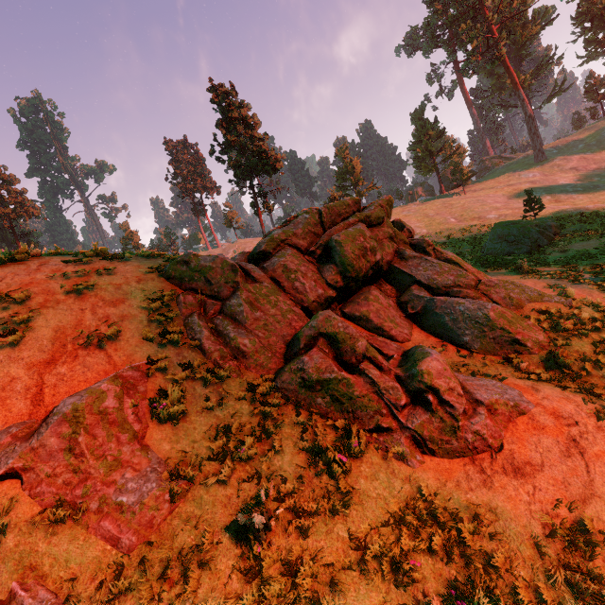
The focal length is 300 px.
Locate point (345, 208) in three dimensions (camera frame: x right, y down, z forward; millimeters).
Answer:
(1638, -3583, 11523)

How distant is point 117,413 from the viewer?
16.8 feet

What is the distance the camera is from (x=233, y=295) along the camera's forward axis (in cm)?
799

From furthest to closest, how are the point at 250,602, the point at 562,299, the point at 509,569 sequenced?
the point at 562,299
the point at 509,569
the point at 250,602

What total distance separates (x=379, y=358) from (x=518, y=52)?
92174 millimetres

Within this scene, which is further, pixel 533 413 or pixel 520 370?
pixel 520 370

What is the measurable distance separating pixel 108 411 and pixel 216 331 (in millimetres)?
2821

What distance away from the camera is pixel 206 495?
4801mm

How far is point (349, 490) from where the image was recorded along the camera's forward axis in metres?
5.16

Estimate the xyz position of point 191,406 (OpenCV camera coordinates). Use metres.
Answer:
(-2.13, 2.00, 5.79)

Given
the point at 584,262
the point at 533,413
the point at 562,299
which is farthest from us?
the point at 584,262

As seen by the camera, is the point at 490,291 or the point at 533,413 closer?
the point at 533,413

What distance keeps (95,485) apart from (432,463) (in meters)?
5.60

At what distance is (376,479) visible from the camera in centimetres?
535

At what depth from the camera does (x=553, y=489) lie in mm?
4961

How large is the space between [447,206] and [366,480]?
45.9 metres

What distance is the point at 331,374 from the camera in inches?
246

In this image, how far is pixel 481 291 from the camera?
9883 mm

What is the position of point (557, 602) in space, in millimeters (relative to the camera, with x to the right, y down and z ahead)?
(3369, 3969, 4000)

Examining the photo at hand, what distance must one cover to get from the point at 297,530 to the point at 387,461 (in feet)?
6.67

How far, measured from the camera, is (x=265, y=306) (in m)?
8.03

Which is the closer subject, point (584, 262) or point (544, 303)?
point (544, 303)

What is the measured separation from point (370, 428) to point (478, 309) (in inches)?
199
